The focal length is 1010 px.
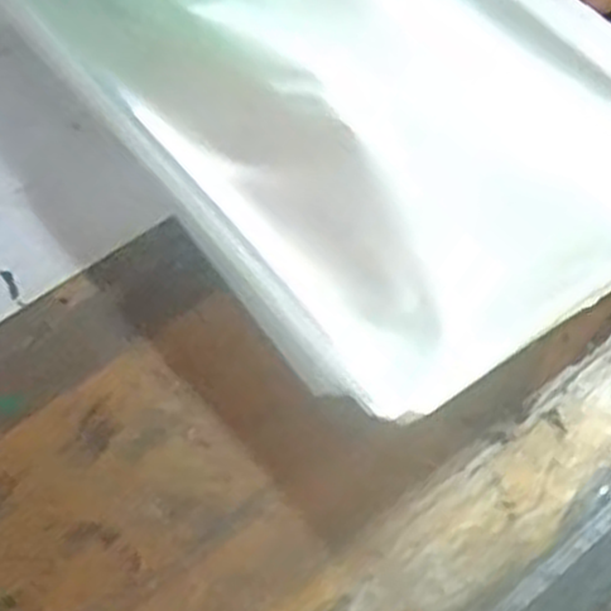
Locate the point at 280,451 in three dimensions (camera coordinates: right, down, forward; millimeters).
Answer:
(-13, 75, 520)

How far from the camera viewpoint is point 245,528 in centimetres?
49.5

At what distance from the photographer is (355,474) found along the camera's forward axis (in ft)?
1.667

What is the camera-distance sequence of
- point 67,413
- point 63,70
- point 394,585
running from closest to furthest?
1. point 394,585
2. point 67,413
3. point 63,70

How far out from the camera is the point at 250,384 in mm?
534

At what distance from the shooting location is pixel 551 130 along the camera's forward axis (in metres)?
0.540

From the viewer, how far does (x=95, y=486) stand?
19.77 inches

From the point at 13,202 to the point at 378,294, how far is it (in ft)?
0.768

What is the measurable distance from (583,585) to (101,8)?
41.8 cm

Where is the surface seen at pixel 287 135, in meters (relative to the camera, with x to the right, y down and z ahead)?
(-0.010, -0.093, 0.560)

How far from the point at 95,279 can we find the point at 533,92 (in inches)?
10.40

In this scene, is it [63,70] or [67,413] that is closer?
[67,413]

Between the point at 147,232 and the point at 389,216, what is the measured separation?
0.494 feet

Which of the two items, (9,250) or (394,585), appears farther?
(9,250)

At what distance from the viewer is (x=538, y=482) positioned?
507mm

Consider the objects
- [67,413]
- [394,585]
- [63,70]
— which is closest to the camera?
[394,585]

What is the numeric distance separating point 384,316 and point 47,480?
0.619 ft

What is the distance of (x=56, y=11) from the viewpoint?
60.8cm

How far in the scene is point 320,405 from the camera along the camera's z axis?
53.2 centimetres

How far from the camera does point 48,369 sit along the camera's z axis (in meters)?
0.545

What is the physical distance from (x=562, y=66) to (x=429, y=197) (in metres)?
0.117

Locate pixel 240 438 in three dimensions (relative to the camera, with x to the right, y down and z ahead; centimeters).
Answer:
(-3.4, 6.9, 52.0)
